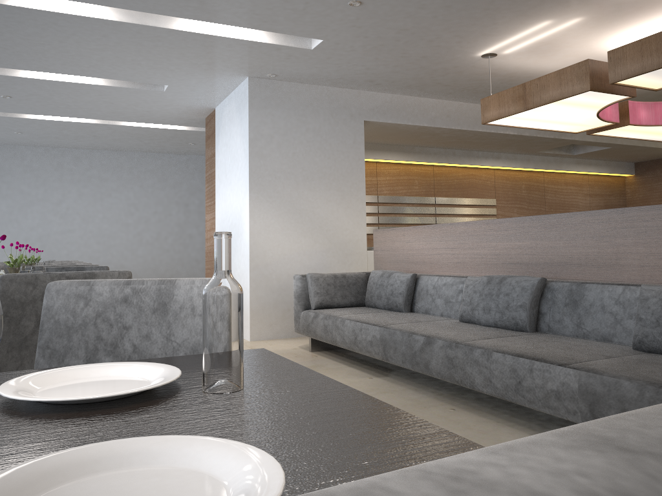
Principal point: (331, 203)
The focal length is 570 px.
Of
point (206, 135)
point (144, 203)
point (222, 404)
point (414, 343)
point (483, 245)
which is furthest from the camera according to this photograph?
point (144, 203)

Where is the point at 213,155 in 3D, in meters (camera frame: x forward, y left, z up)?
(6.70, 1.38, 0.56)

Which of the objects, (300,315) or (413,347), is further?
(300,315)

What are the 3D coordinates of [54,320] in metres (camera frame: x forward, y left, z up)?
(1.08, 0.52, -0.22)

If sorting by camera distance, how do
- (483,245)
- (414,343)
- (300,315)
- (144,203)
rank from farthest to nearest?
1. (144,203)
2. (300,315)
3. (483,245)
4. (414,343)

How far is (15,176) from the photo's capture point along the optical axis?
28.1 feet

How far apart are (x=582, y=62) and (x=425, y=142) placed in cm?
330

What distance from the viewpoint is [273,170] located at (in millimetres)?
5510

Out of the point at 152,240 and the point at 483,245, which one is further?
the point at 152,240

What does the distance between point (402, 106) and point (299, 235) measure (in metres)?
1.85

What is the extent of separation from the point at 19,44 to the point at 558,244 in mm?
4265

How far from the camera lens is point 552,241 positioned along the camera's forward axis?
3.38 m

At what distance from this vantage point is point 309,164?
5.68m

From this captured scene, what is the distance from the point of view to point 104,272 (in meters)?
1.79

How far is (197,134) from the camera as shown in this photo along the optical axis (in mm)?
8046

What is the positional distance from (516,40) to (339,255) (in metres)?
2.57

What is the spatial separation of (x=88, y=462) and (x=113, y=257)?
363 inches

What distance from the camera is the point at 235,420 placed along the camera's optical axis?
0.59 meters

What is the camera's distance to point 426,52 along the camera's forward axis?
4.91 metres

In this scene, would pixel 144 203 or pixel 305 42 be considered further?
pixel 144 203

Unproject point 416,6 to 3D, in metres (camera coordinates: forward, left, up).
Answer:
(3.98, -0.60, 1.37)

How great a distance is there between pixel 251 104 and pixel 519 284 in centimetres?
320

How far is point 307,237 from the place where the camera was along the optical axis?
5.60 m
